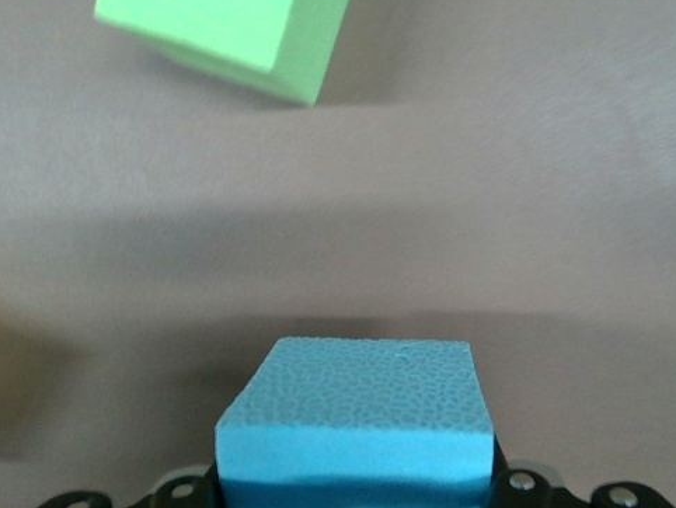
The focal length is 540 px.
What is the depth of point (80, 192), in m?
0.237
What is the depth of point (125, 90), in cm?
23.1
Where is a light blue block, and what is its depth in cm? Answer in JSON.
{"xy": [355, 445], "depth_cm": 11.1}
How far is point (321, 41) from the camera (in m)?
0.206
